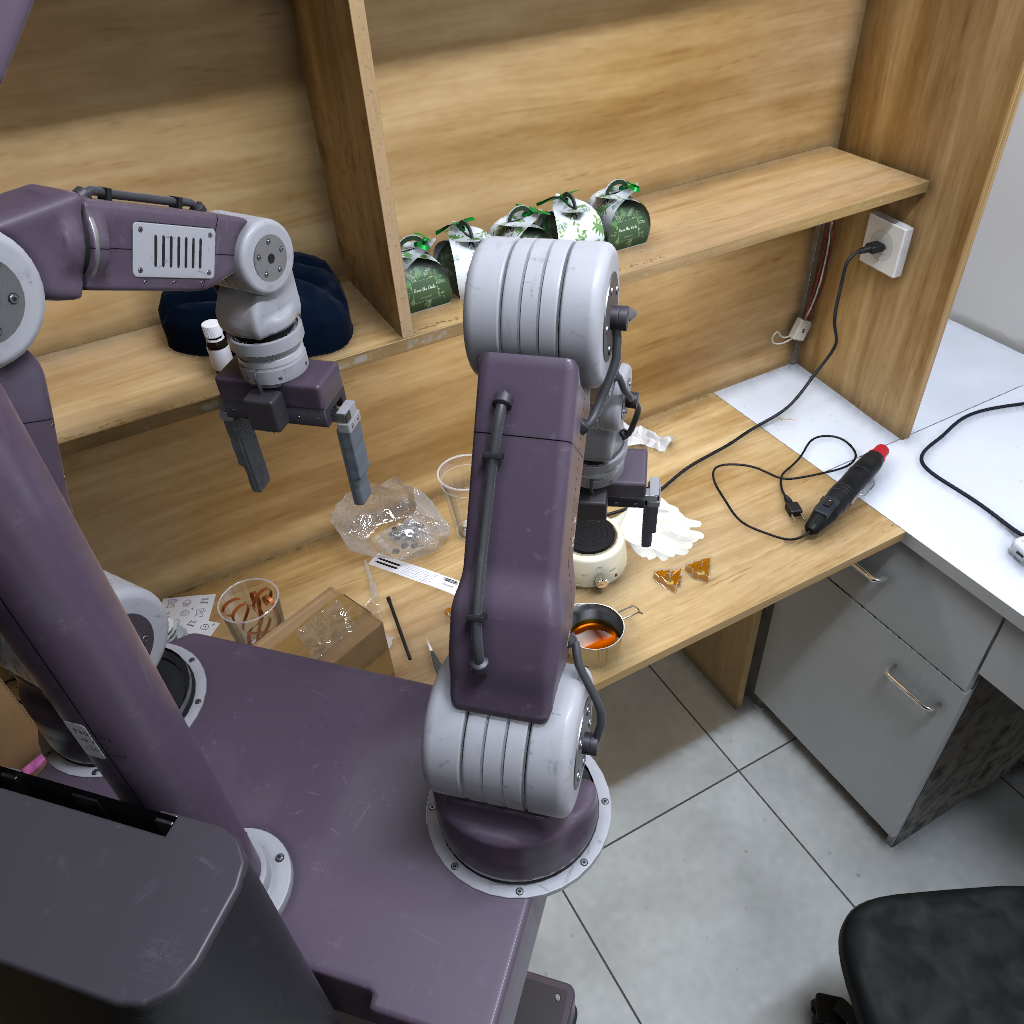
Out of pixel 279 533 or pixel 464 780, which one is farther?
pixel 279 533

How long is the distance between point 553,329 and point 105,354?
28.58 inches

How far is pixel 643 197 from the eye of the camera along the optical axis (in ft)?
4.142

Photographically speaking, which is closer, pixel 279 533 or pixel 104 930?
pixel 104 930

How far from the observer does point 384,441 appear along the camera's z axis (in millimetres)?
1303

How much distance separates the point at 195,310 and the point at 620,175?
0.668 meters

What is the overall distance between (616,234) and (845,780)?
4.091 feet

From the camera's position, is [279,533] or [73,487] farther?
[279,533]

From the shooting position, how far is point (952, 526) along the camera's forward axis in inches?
50.94

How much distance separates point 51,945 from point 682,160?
4.138ft

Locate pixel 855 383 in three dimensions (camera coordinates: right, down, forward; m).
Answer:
(0.648, -0.243, 1.535)

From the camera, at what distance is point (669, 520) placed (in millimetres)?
1326

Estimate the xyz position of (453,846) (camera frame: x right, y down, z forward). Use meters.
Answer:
(-0.043, 0.246, 0.599)

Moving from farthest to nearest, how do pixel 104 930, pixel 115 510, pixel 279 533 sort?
pixel 279 533, pixel 115 510, pixel 104 930

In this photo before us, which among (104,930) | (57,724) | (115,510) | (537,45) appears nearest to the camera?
(104,930)

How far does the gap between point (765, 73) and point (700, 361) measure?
1.609 feet

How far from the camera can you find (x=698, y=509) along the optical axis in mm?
1357

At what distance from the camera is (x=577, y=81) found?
3.654 feet

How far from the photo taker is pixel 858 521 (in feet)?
4.312

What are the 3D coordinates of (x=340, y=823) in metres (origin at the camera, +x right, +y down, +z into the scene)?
(-0.135, 0.246, 0.643)

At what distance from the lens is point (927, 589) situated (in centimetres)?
131.3

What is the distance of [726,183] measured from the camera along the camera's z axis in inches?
50.70

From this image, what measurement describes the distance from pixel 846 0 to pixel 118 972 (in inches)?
58.83
